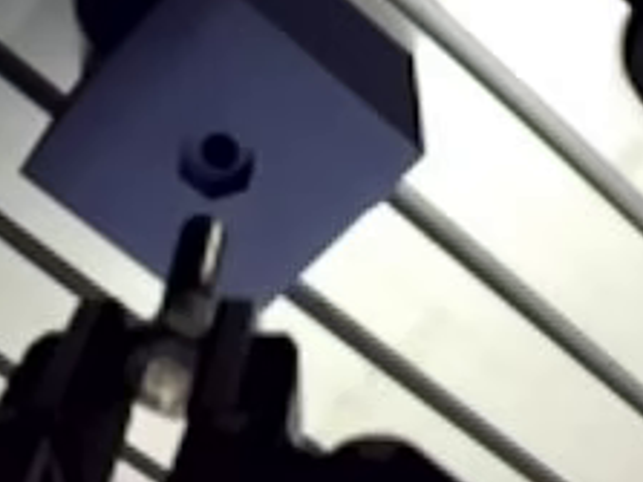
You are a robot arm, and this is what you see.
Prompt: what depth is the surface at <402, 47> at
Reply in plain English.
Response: Measured from the camera, the surface at <402, 47> is 32.8 centimetres away.

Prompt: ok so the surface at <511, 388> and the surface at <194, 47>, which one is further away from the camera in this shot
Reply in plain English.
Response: When the surface at <511, 388> and the surface at <194, 47> are compared by camera distance, the farther is the surface at <511, 388>.

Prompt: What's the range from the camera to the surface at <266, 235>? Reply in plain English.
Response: Along the camera's viewing axis, the surface at <266, 235> is 28.5 centimetres out.

